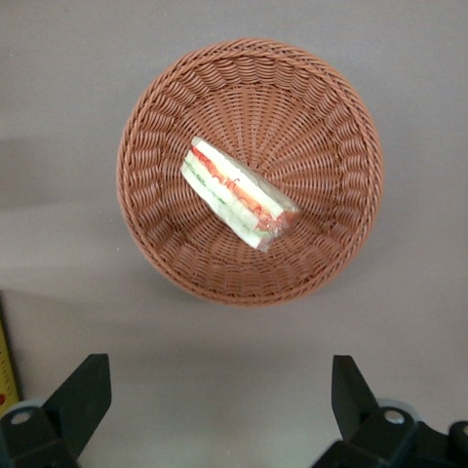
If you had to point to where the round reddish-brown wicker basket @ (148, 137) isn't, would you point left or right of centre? Right
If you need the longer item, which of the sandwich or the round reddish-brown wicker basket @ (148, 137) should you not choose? The sandwich
